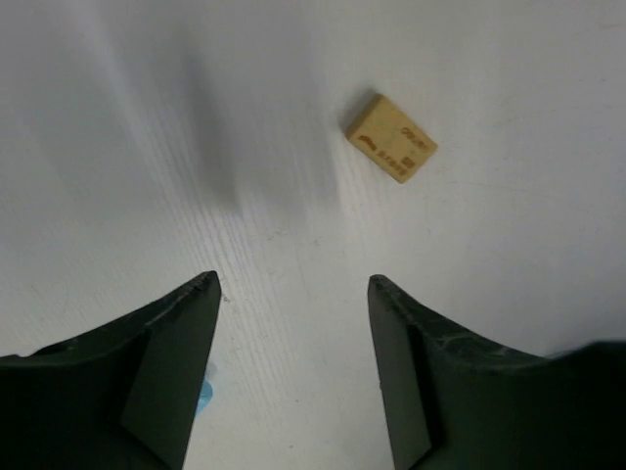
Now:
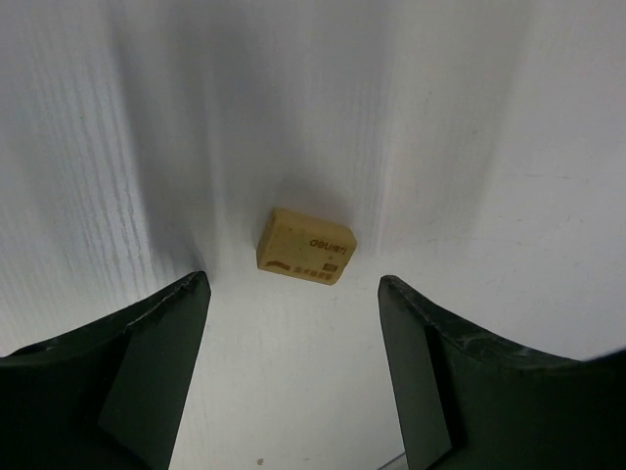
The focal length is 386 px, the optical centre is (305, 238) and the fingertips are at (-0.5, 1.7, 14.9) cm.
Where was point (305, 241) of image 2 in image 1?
[399, 126]
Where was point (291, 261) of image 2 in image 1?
[379, 143]
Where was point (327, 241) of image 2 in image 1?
[415, 133]
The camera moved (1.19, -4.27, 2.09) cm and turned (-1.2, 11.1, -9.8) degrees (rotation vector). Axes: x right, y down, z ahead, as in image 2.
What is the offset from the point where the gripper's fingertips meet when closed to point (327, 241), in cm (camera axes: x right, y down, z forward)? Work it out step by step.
Match in image 1: (415, 133)
Lens distortion: small
Without the rotation = (415, 133) rotated by (1.2, -11.1, 9.8) degrees = (354, 142)
Shift in y = 142 - 241 = -99 px
Pixels from centre = 142 - 238 = -96 px
Depth = (focal length * move down - pixels from centre * move ahead) / shift = (386 * (-4.27) - (-96) * 2.09) / (-99) = (-1648.22 - (-200.64)) / (-99) = -1447.58 / (-99) = 14.6 cm
Right of the camera = (x - centre x) * depth / focal length = (327 - 305) * 14.6 / 386 = 0.8 cm
Down from the camera = (y - centre y) * depth / focal length = (241 - 238) * 14.6 / 386 = 0.1 cm
From the fingertips = (right, down, depth) - fingertips = (0.8, 0.1, 14.6) - (-0.5, 1.7, 14.9) = (1.3, -1.6, -0.3) cm
Would the fingertips close on that exact spot? maybe
